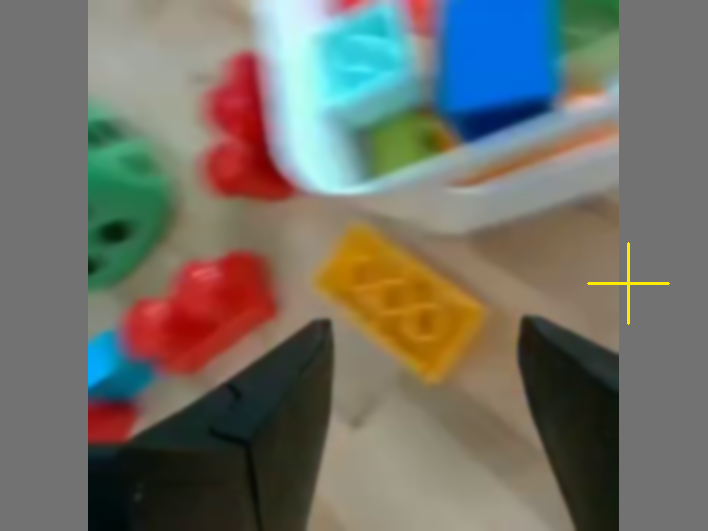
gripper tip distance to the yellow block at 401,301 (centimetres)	7
